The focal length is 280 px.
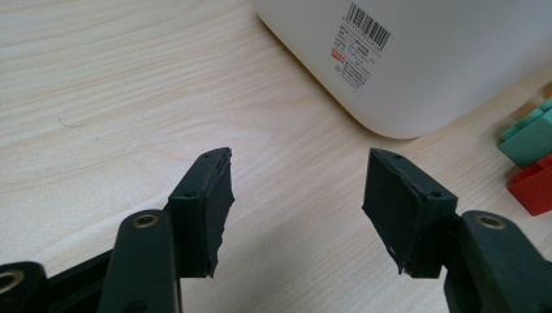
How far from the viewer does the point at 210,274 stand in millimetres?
78

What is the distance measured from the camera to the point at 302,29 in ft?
0.54

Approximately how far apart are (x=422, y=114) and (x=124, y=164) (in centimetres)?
15.1

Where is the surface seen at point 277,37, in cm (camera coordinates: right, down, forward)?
(0.1, -8.8, 20.8)

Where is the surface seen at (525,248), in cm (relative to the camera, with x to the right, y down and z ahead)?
(5.1, 1.9, 5.7)

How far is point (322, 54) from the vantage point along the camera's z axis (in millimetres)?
157

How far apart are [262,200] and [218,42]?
4.79 inches

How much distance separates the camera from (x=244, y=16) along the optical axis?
0.22 meters

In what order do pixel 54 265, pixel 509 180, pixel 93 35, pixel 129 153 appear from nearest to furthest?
pixel 54 265
pixel 129 153
pixel 509 180
pixel 93 35

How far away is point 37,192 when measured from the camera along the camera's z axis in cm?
13.0

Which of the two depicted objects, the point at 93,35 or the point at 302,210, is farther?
the point at 93,35

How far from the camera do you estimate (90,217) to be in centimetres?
12.7

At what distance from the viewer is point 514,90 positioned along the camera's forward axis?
0.21 meters

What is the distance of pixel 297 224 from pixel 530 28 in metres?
0.12

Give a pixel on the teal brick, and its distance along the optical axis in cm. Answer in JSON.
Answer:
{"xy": [530, 133], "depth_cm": 16.0}

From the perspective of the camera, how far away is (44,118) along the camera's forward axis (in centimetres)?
15.0

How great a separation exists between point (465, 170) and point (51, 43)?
0.27 metres

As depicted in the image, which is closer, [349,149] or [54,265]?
[54,265]
